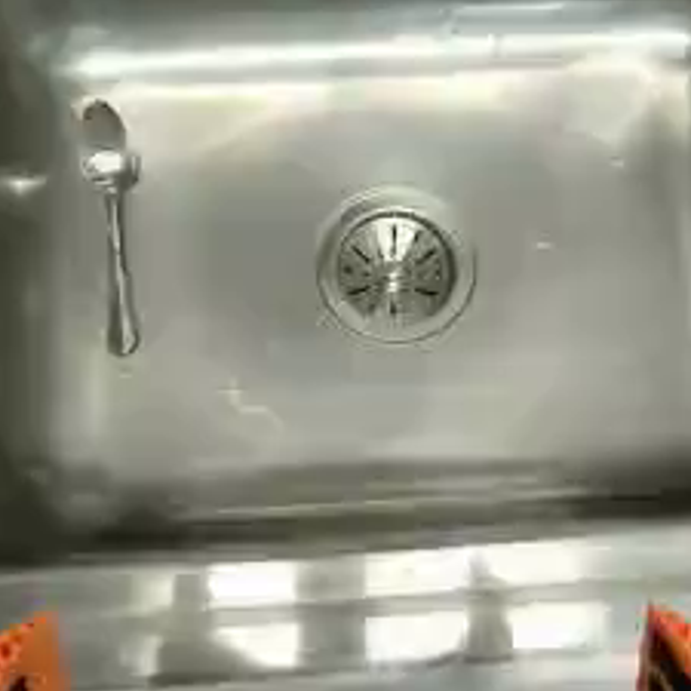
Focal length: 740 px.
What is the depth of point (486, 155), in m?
0.53
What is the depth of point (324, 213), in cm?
52.6
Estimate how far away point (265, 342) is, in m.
0.51
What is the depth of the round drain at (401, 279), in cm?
52.9
